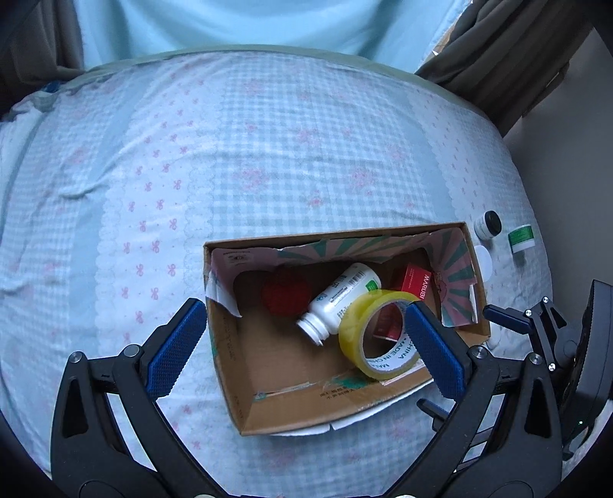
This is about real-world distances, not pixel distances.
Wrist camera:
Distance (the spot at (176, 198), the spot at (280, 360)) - 24.6 cm
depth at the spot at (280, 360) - 24.7 cm
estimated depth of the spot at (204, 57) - 37.4 cm
